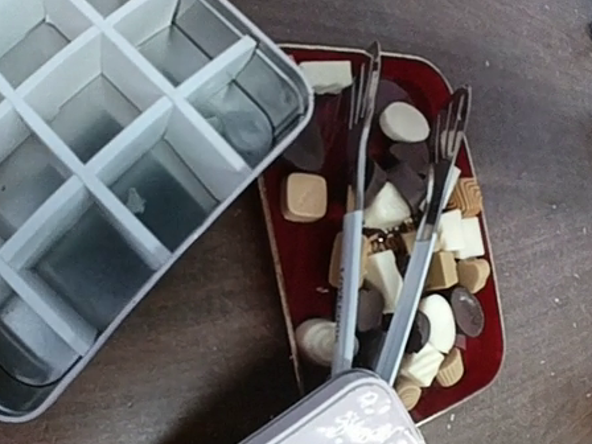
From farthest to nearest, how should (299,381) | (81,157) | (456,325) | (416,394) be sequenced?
(456,325)
(416,394)
(299,381)
(81,157)

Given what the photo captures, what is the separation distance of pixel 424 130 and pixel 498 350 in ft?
0.55

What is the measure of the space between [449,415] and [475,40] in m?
0.33

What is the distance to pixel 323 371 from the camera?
23.7 centimetres

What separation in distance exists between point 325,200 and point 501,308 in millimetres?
183

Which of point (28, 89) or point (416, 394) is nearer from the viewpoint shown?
point (28, 89)

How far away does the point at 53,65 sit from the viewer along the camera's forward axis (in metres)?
0.15

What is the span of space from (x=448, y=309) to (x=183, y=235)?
173 millimetres

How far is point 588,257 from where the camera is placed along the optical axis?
0.41 meters

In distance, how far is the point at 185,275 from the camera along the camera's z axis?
221 millimetres

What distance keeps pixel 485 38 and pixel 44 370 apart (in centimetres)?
44.3

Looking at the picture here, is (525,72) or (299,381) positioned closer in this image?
(299,381)

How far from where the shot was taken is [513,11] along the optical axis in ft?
1.40

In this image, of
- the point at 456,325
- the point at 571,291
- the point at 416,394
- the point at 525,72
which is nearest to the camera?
the point at 416,394

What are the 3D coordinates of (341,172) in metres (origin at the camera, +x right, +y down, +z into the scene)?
(0.027, -0.030, 0.264)

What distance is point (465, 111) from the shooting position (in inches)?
10.40

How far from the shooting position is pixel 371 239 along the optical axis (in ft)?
0.85

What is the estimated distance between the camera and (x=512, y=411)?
1.040 ft

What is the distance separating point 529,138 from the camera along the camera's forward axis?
1.264 feet

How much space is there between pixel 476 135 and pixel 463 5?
14.2 centimetres

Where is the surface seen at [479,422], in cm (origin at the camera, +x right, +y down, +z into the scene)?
(14.2, 15.1, 29.8)

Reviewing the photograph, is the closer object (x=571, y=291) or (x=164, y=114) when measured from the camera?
(x=164, y=114)

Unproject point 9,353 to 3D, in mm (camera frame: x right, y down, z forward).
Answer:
(-133, 60, 171)
